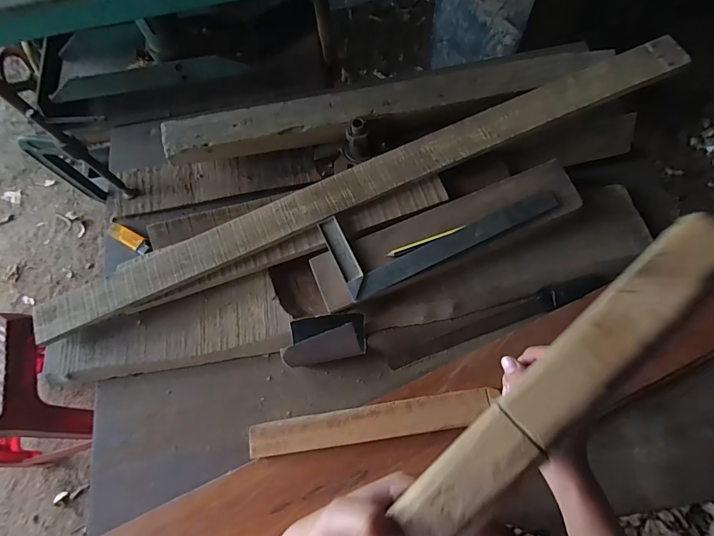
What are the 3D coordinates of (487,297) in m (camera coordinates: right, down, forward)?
(0.177, 0.040, 0.531)

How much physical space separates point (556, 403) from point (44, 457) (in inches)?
62.15

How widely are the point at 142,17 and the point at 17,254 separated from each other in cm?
146.7

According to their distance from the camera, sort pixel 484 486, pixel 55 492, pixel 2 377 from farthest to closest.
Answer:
pixel 55 492, pixel 2 377, pixel 484 486

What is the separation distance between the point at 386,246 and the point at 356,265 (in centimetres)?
4.9

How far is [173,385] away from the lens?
1.785 ft

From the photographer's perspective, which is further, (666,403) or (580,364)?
(666,403)

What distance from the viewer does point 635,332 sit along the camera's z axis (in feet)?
0.695

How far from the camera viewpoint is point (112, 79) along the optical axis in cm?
64.4

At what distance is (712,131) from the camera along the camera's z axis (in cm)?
145.8

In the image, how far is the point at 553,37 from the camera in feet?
3.957

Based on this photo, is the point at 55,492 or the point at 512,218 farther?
the point at 55,492

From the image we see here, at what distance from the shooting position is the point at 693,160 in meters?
1.458

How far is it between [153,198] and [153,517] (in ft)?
1.494

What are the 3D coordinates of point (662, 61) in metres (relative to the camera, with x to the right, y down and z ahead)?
(0.432, -0.292, 0.554)

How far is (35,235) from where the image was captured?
1563mm

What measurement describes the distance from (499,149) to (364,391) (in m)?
0.382

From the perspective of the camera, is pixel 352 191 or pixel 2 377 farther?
pixel 2 377

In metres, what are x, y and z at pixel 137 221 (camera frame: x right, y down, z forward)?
(-0.353, -0.075, 0.631)

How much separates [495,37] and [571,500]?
1.306 meters

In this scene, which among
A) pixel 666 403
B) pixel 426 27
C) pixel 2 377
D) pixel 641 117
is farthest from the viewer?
pixel 426 27

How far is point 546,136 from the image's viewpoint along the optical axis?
54.1 cm

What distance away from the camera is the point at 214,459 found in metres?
0.512
